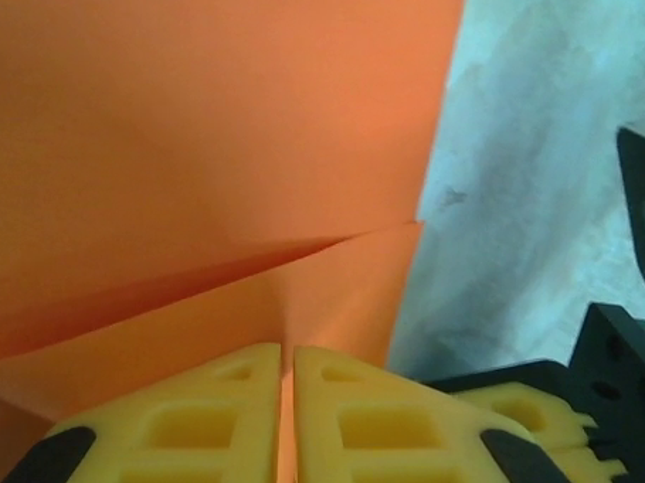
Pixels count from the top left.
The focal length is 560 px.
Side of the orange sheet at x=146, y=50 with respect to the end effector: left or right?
left
